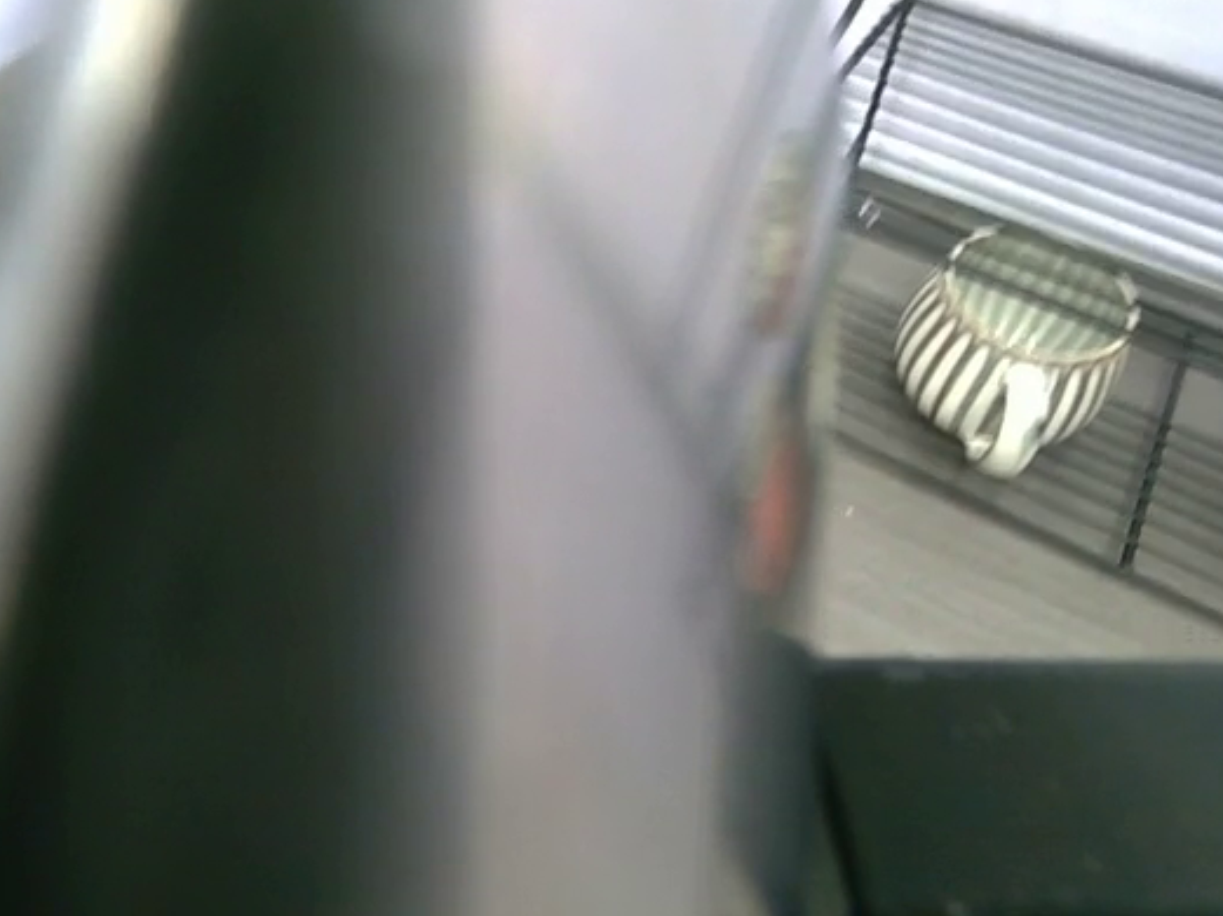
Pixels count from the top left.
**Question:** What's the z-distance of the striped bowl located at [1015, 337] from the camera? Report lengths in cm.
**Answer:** 40.5 centimetres

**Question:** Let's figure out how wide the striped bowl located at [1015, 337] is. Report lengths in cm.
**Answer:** 9.5 centimetres

